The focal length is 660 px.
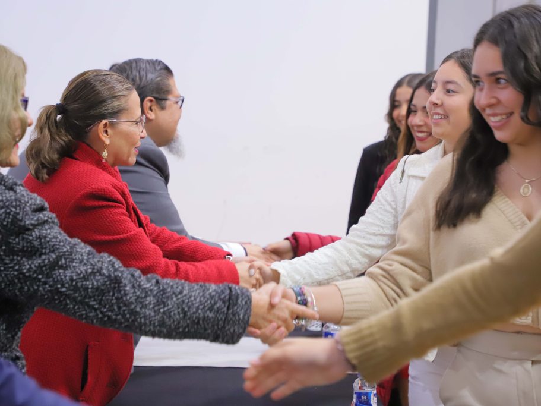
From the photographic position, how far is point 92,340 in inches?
72.9

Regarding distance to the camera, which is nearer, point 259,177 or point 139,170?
point 139,170

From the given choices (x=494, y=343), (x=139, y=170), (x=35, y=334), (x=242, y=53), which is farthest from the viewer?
(x=242, y=53)

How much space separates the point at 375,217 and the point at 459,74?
591 millimetres

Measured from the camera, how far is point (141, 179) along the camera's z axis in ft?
9.18

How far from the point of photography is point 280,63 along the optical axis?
4.31 metres

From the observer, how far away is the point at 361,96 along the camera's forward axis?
173 inches

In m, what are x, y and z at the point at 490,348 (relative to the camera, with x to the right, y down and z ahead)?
(0.48, 0.32, 1.44)

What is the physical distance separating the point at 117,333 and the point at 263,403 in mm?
502

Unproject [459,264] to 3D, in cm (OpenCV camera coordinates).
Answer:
(43, 14, 149)

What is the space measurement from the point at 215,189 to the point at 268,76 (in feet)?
2.67

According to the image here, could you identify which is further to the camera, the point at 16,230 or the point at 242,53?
the point at 242,53

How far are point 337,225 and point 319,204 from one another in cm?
19

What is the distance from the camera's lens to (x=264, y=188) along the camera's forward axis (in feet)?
14.3

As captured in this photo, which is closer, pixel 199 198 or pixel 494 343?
pixel 494 343

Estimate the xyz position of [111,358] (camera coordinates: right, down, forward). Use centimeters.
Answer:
(-46, 45, 188)

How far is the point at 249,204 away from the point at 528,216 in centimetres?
295

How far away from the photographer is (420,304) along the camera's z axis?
1.10m

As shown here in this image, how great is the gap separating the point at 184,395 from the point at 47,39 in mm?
2905

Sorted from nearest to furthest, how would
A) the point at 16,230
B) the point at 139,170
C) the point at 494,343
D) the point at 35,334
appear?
the point at 16,230 → the point at 494,343 → the point at 35,334 → the point at 139,170

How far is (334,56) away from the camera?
435 centimetres

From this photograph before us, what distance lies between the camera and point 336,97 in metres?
4.37

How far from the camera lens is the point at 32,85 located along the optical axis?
4.19 m
